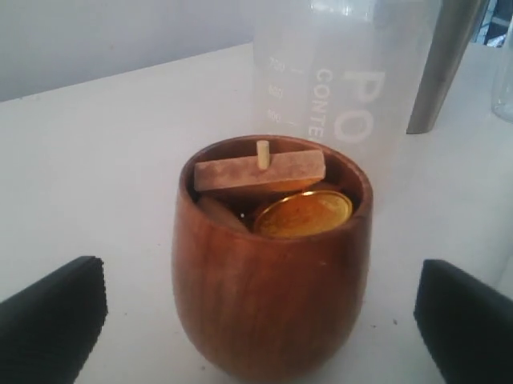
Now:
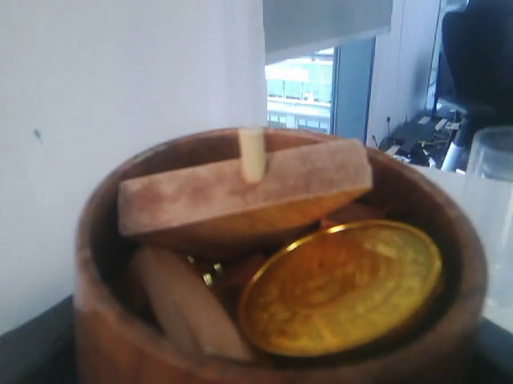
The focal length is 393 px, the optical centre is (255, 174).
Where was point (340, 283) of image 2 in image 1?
moved
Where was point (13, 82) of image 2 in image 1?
out of view
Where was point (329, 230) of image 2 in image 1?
moved
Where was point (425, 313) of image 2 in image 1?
moved
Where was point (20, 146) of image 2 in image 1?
out of view
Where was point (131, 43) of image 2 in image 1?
out of view
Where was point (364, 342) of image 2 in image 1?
moved
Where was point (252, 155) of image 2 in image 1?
moved
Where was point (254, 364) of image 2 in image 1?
on the gripper
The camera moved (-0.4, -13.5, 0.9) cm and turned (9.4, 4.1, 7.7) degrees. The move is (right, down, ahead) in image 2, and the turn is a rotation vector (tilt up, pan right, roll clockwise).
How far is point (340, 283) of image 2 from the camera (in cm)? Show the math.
Match in image 1: it moved, so can't triangulate
Estimated depth ~ 8.5 cm
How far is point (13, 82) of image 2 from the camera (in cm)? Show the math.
Match in image 1: out of view, so can't triangulate
Estimated depth ~ 37.5 cm
